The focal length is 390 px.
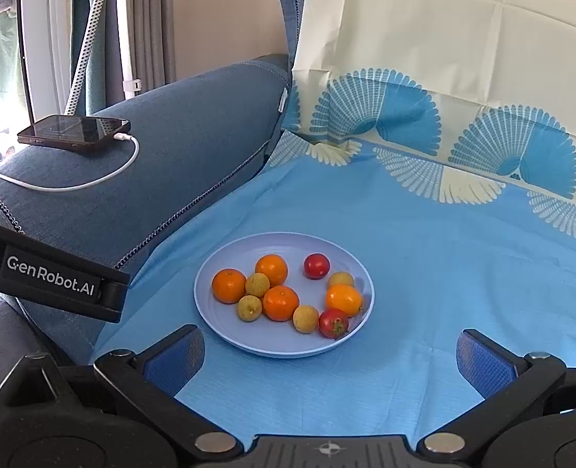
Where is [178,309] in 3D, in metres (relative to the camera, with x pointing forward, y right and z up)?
(0.405, -0.119, -0.081)

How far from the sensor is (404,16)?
0.626 m

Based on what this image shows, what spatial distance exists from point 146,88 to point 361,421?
997mm

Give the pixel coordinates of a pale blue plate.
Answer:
(226, 327)

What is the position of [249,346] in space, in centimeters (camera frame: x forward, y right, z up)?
(34.7, -3.7, -10.3)

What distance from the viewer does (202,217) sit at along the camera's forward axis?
530mm

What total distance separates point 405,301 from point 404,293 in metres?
0.014

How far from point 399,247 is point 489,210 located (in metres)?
0.207

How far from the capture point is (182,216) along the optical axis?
1.695ft

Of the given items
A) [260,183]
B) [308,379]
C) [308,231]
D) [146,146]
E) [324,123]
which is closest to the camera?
[308,379]

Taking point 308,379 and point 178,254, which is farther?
point 178,254

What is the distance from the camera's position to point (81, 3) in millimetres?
745

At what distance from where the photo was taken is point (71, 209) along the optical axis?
34.5 centimetres

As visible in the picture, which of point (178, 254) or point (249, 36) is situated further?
point (249, 36)

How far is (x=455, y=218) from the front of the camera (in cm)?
57.2

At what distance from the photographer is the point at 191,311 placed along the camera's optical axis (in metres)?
0.405

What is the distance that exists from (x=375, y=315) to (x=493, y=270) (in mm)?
193

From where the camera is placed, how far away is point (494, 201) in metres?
0.610

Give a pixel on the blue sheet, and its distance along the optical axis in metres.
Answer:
[491, 265], 0.478 metres
